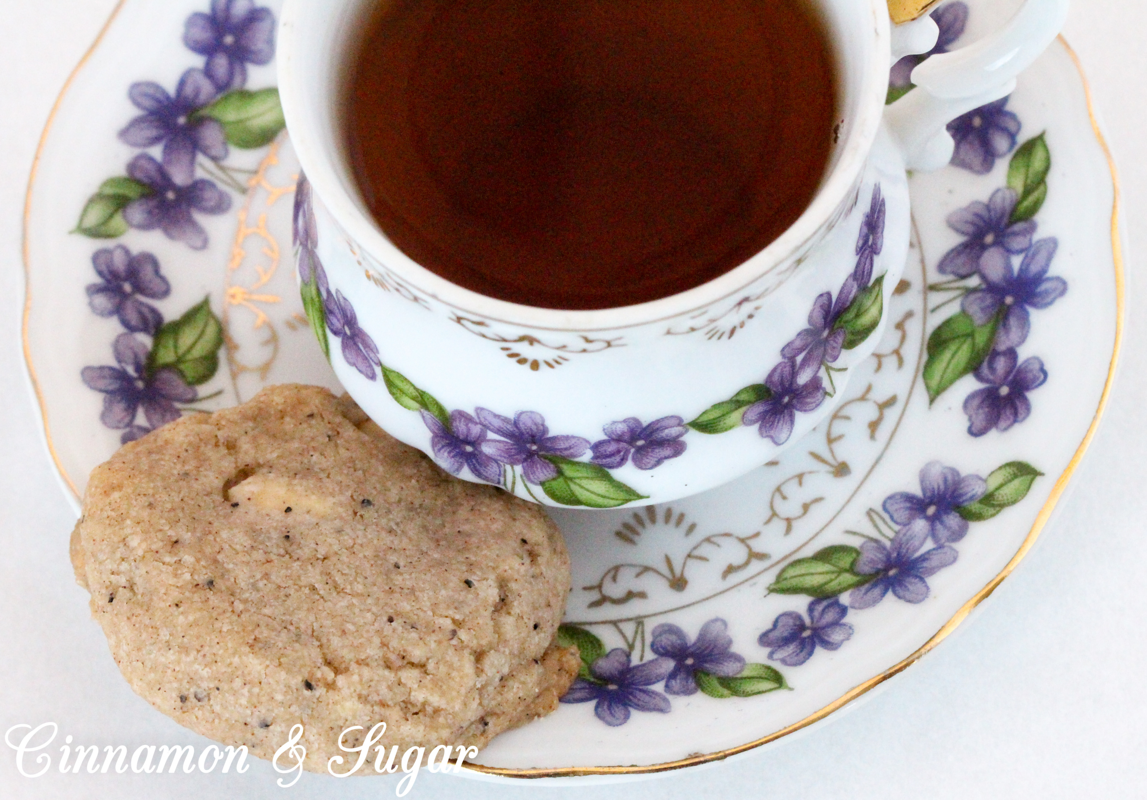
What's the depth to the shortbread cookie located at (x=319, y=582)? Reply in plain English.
The shortbread cookie located at (x=319, y=582) sits 197 mm from the camera.

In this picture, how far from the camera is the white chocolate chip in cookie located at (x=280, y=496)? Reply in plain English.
From the lens, the white chocolate chip in cookie located at (x=280, y=496) is about 204 mm away.

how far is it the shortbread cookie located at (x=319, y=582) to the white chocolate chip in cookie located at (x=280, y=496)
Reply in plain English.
distance from the shortbread cookie located at (x=319, y=582) to the white chocolate chip in cookie located at (x=280, y=496) is roughly 14 mm

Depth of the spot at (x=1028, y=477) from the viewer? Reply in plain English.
Along the camera's viewing axis, the spot at (x=1028, y=477) is 215 mm out.

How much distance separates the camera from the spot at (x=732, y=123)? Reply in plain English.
The camera is separated from the spot at (x=732, y=123) by 205 mm.

